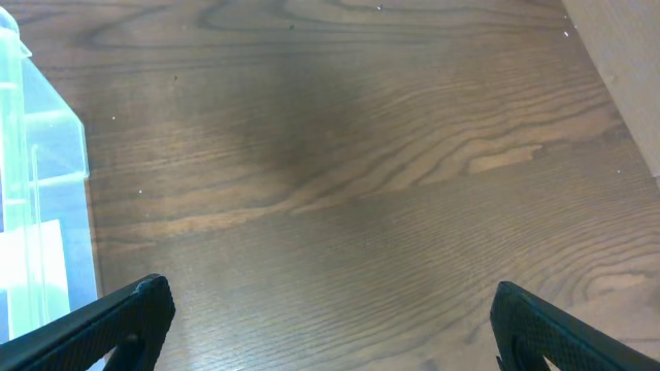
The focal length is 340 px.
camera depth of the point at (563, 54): 19 inches
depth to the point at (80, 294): 12 inches
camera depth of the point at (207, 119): 15 inches
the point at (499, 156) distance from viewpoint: 17 inches
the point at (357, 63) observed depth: 17 inches
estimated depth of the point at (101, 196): 13 inches
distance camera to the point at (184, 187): 14 inches
